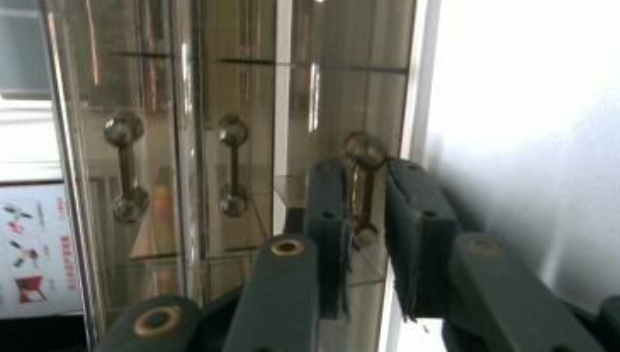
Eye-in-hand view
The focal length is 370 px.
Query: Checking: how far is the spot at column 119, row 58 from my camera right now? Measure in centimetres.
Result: The depth is 9.6 centimetres.
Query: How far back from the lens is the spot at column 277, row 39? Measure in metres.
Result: 0.104 metres.
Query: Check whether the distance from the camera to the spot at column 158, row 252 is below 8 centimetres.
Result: No.
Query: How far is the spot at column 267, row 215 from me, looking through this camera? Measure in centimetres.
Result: Roughly 12.5 centimetres.
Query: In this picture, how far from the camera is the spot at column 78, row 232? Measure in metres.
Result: 0.107 metres from the camera.
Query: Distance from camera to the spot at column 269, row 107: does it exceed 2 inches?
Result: Yes.
